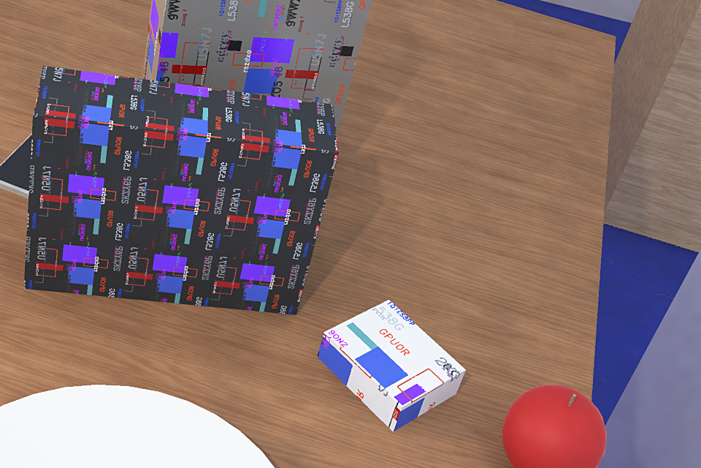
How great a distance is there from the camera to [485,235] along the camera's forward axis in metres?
1.05

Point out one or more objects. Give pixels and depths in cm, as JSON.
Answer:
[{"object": "box", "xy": [174, 191], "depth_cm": 83.4}]

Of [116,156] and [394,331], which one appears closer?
[116,156]

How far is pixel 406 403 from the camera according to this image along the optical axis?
2.760ft

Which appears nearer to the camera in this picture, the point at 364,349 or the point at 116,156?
the point at 116,156

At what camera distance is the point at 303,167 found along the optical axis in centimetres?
82.9

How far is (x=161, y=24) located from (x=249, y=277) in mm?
201

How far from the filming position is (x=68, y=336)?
2.816 feet

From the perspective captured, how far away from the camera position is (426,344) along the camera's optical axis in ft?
2.92

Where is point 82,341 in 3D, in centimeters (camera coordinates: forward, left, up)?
(85.8, 19.4, -7.7)

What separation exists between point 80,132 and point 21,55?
0.35 m

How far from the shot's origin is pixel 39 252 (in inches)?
33.91

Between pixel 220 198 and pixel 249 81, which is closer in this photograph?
pixel 220 198

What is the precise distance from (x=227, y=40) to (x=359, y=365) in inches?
10.52

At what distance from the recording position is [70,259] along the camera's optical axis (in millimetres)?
868

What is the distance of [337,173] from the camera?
1074 mm

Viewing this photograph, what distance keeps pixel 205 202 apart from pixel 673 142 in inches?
59.44

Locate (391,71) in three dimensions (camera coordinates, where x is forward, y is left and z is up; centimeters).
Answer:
(122.5, -4.2, 16.8)
